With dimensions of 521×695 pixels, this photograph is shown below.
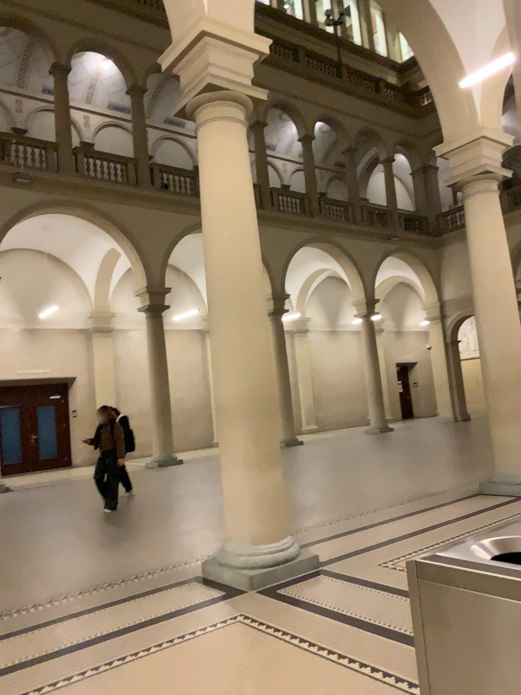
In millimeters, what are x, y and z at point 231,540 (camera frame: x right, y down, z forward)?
(-244, 1708, 4934)

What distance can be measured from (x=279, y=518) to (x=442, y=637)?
356 centimetres

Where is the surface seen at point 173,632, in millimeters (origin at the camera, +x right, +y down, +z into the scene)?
(-545, 1861, 3680)

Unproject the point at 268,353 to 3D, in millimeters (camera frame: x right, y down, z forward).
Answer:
(80, 110, 4922)

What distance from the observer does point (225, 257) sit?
4.94 m

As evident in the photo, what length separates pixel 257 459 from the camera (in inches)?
188

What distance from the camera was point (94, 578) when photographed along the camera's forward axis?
4.78 meters

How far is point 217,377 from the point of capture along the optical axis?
4.89 metres

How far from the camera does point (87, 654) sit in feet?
11.4

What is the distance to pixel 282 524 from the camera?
4.88 metres

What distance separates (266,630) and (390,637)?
77 cm

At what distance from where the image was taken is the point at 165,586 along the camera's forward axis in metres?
4.54

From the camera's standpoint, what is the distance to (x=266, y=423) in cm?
481

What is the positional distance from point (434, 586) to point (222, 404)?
139 inches

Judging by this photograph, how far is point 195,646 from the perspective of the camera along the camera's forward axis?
3453 mm
